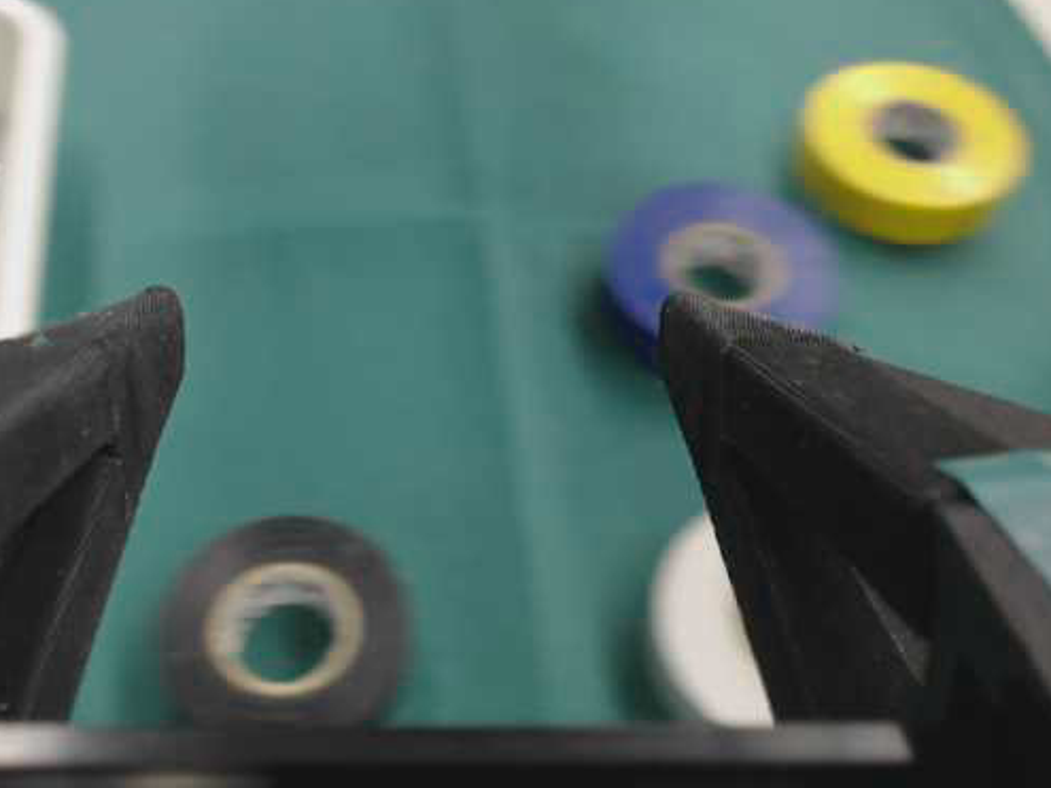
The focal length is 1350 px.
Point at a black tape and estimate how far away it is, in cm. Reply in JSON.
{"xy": [291, 542], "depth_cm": 37.7}
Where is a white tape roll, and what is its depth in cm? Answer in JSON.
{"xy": [708, 676], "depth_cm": 35.5}
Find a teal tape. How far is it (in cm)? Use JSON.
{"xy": [1047, 495], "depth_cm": 9.4}
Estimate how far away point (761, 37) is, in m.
0.552
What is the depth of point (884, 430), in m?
0.109
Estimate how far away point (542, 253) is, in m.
0.473
